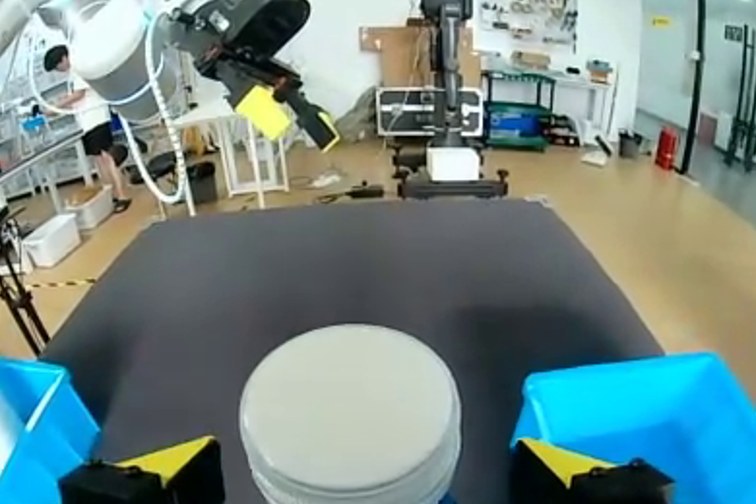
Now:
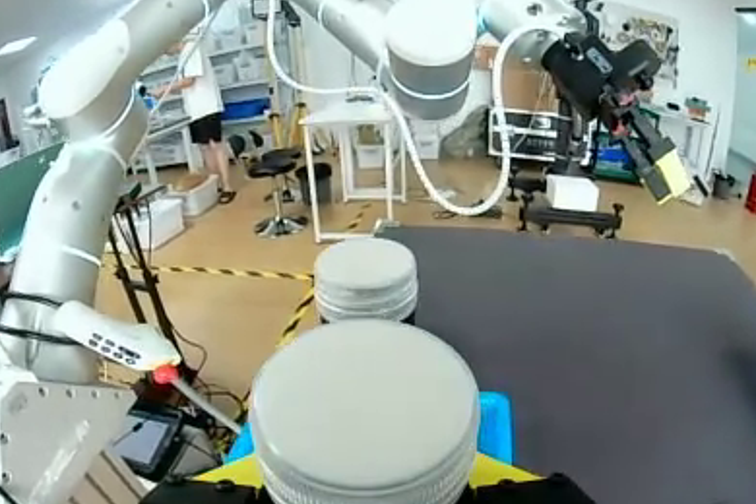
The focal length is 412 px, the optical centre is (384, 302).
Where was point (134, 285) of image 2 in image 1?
[16, 304]
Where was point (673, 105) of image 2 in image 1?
[573, 69]
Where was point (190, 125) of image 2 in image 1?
[83, 138]
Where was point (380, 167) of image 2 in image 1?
[268, 159]
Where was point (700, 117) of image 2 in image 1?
[602, 79]
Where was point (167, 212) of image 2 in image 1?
[62, 228]
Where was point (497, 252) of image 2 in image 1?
[230, 232]
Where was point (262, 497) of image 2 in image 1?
on the gripper
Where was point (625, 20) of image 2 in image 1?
out of view
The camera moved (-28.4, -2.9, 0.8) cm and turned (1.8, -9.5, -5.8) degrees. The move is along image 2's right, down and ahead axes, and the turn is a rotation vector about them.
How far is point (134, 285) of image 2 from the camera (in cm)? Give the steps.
In image 1: (16, 304)
Lens distortion: too large to triangulate
Depth by eye ≈ 121.1 cm
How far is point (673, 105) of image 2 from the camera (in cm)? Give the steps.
In image 1: (573, 69)
Lens distortion: too large to triangulate
Depth by eye ≈ 325.4 cm
